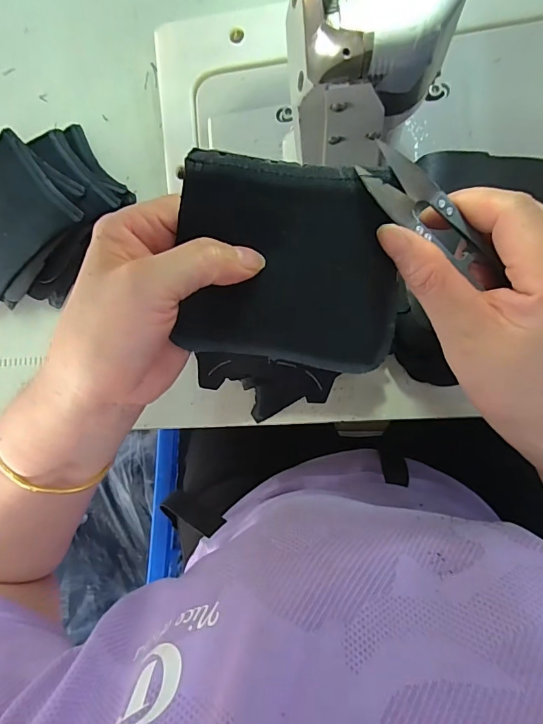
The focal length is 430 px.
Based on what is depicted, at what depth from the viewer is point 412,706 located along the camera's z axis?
15.6 cm

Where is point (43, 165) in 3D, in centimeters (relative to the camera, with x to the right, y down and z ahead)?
(-19.2, -16.5, 35.9)

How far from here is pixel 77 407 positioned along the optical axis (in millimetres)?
186

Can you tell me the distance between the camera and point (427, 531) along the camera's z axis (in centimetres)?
21.1

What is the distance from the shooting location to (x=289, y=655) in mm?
164

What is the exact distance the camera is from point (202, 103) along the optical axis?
358 millimetres

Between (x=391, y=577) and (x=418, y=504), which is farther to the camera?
(x=418, y=504)

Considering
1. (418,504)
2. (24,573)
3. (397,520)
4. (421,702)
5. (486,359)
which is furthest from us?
(418,504)

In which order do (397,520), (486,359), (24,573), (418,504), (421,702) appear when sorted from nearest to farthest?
1. (421,702)
2. (486,359)
3. (397,520)
4. (24,573)
5. (418,504)

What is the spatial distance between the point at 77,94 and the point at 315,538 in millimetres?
439

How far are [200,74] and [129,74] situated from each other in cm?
8.5

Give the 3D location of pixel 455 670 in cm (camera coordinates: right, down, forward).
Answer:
(7.0, 11.7, 16.2)

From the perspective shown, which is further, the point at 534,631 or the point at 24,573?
the point at 24,573

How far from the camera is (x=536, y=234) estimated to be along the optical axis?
0.164m

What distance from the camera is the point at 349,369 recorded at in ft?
0.730

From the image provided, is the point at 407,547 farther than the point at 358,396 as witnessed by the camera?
No

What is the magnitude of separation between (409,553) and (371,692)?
0.059 m

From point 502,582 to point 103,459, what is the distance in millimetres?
201

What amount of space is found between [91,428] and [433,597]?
172 millimetres

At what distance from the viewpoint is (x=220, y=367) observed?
0.234 m

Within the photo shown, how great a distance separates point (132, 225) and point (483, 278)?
0.162m

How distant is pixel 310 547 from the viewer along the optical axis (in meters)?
0.198

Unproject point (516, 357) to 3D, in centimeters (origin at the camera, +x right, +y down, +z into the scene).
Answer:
(10.3, -0.2, 17.9)
